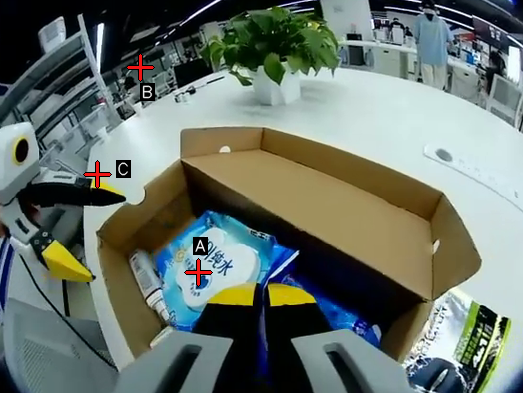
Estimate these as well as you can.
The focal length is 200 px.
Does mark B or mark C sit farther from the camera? Mark B
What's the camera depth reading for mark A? 16 cm
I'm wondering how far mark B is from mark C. 631 cm
